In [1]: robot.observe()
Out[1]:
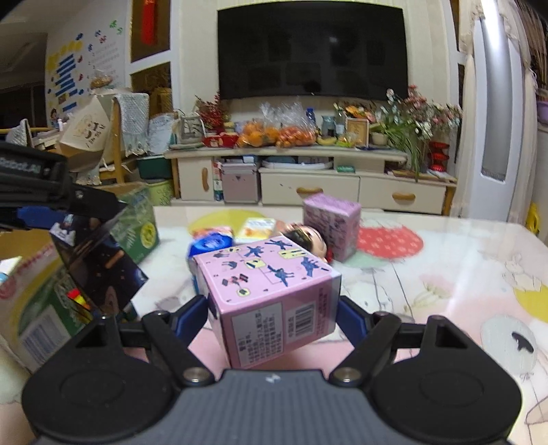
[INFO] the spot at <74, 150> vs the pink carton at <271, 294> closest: the pink carton at <271, 294>
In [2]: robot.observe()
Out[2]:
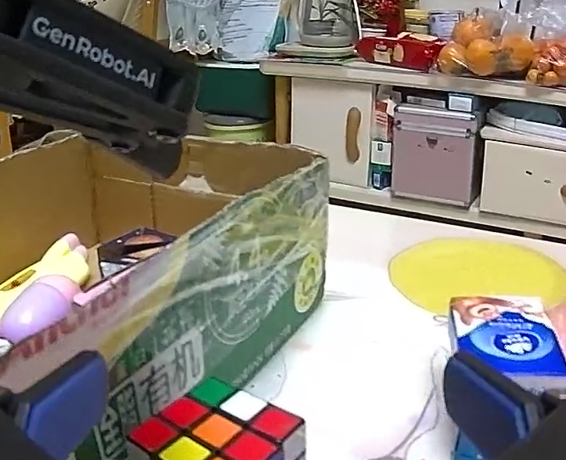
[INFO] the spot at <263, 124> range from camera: 63.6 inches
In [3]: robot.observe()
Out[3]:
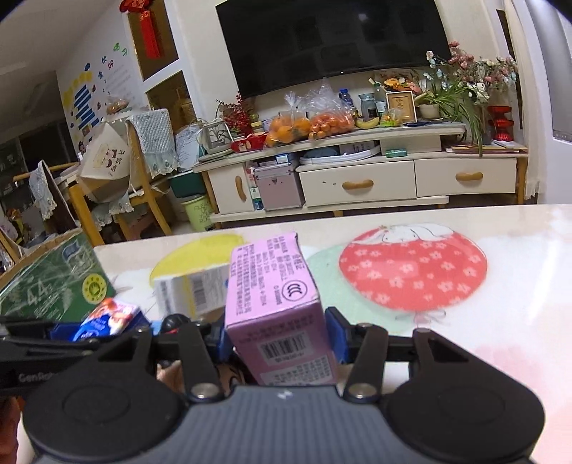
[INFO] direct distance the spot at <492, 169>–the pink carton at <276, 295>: 47.5 inches
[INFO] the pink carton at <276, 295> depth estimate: 4.1 inches
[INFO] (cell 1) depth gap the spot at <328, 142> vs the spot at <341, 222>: 37.4 inches
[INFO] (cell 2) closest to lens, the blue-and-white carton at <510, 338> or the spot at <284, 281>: the blue-and-white carton at <510, 338>
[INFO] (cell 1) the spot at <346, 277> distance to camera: 11.4 inches
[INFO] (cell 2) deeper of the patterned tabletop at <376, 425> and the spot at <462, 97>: the spot at <462, 97>
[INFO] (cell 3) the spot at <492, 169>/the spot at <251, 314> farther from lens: the spot at <492, 169>
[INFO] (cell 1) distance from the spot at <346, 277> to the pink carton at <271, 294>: 8.2 inches
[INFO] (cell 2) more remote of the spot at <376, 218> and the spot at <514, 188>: the spot at <514, 188>
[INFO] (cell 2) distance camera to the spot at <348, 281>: 15.9 inches
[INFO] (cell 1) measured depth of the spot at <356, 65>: 45.5 inches
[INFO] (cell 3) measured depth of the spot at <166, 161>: 56.5 inches
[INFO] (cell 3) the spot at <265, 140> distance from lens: 46.0 inches
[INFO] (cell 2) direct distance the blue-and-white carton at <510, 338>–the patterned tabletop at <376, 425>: 3.0 inches
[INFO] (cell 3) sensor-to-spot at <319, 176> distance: 44.5 inches
